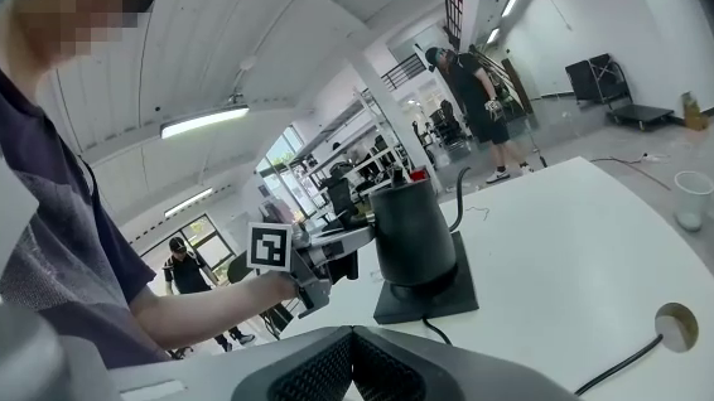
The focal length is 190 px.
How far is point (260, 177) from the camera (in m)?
4.815
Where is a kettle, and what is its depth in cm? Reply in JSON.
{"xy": [411, 233], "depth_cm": 26.5}
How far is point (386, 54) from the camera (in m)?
5.626
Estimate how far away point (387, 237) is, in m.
0.283
